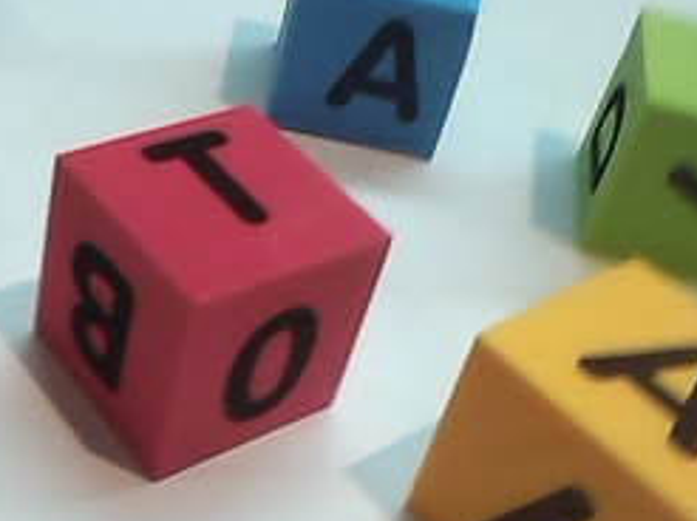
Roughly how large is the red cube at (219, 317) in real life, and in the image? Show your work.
Real size ≈ 7.1 cm
Edge pixels: (144, 130), (266, 435)
Apparent size = √((266 − 144)² + (435 − 130)²) = 328 px
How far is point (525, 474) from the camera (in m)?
0.243
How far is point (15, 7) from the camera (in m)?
0.407
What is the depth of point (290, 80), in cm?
36.8
